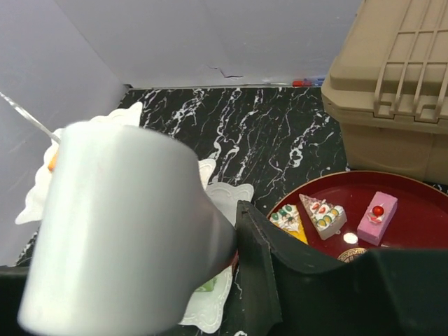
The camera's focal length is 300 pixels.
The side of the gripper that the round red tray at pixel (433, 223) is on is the right.
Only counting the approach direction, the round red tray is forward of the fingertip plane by 11.9 centimeters.
